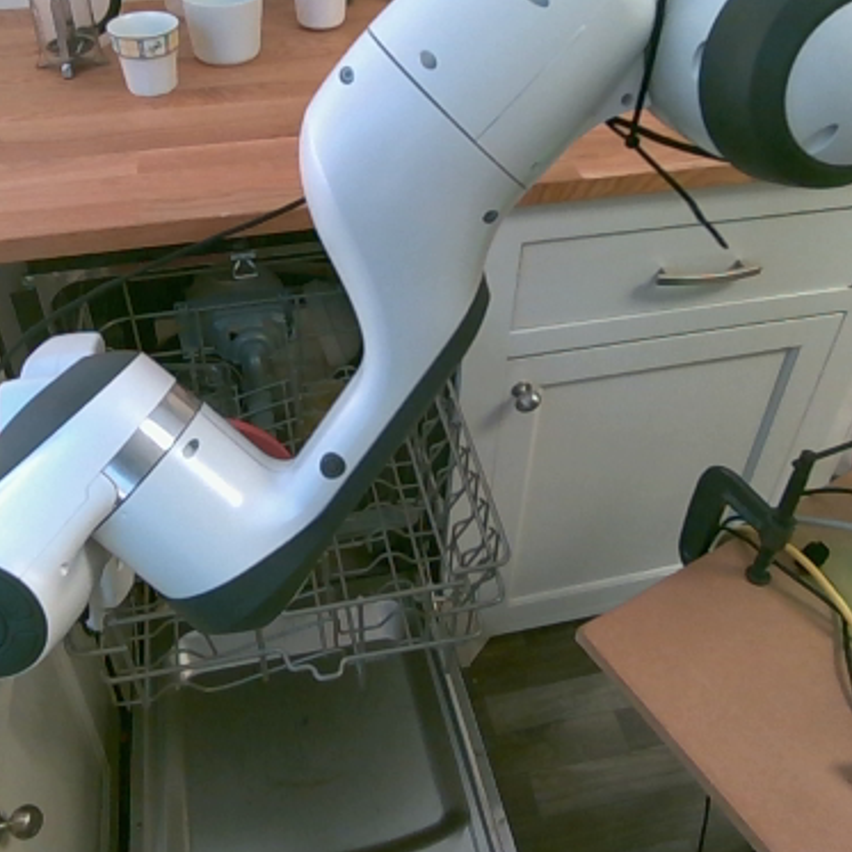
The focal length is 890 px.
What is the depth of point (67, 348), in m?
0.618
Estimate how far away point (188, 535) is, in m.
0.467
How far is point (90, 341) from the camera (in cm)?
63.0
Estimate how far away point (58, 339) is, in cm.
64.0
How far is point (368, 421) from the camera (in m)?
0.445
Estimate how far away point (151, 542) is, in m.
0.467
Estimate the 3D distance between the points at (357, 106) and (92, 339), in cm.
34.1
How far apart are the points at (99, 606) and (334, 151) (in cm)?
40.3
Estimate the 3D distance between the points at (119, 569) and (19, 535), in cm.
24.8
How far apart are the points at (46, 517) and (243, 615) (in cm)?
11.5
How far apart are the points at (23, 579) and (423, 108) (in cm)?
29.1
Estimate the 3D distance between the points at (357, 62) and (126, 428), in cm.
21.9
